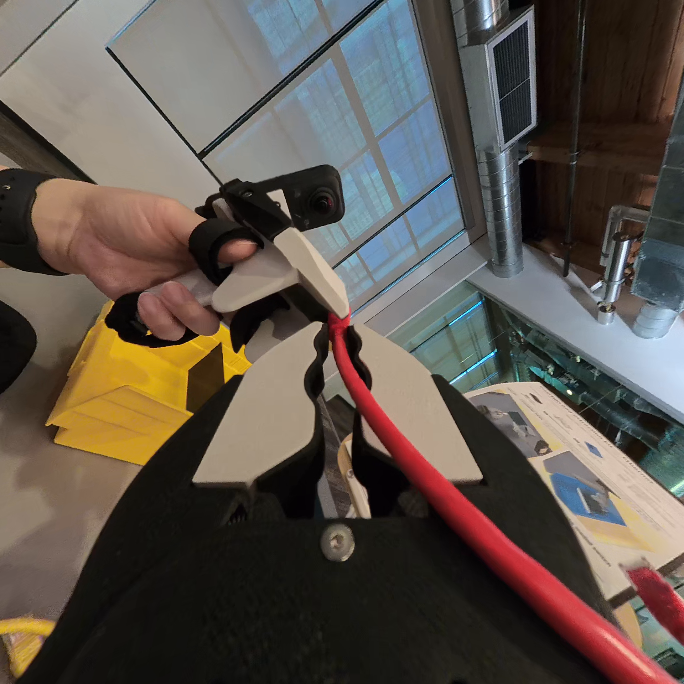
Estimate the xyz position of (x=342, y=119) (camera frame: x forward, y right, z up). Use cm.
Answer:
(250.4, 0.2, 194.5)

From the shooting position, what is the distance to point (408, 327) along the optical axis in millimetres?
3832

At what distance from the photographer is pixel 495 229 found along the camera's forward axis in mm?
2930

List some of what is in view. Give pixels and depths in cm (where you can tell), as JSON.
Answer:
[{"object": "red ethernet cord", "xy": [370, 399]}, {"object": "yellow bin", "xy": [122, 399], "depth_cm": 24.6}]

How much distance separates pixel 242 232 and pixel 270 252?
0.019 meters

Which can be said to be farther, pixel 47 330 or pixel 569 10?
pixel 569 10

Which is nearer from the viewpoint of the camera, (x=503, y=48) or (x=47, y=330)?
(x=47, y=330)

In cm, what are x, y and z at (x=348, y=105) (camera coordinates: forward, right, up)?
(246.4, 5.4, 202.6)

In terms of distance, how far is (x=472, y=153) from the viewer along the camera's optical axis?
3.005 meters

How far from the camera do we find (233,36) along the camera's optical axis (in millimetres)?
1981

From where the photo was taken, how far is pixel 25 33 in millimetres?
1568

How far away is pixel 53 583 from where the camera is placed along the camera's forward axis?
20.6cm

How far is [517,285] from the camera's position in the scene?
10.509 feet

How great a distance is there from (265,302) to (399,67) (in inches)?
128.08

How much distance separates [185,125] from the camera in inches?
84.19

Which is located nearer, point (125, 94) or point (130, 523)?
point (130, 523)

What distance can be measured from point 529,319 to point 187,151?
11.220 ft

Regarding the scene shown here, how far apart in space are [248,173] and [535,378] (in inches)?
205.69
